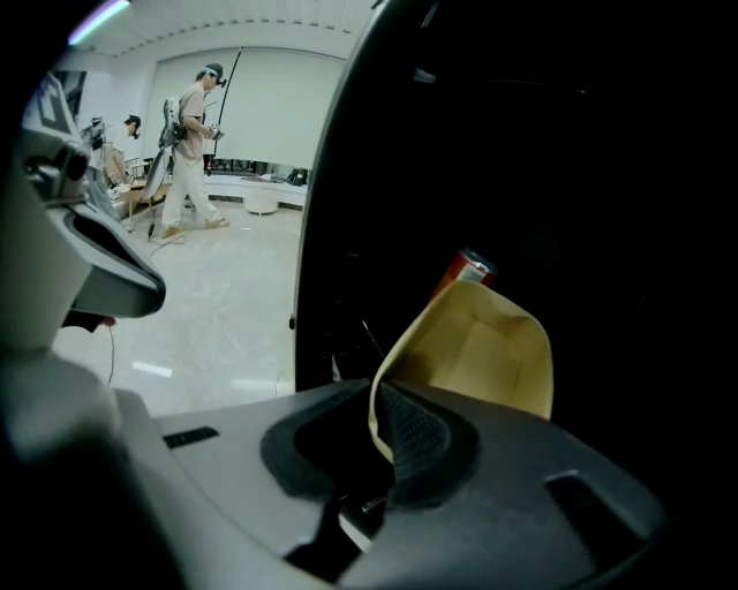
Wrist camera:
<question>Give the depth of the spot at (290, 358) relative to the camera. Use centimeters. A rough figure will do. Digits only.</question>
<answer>73</answer>
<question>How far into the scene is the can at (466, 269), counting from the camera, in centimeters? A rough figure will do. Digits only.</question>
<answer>20</answer>
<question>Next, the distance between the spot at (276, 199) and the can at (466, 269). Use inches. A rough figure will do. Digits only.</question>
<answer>106</answer>
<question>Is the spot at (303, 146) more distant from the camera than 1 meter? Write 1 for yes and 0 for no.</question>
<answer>1</answer>
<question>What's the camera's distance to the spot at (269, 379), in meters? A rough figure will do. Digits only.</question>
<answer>0.62</answer>
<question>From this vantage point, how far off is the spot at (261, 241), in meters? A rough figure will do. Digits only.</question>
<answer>1.47</answer>
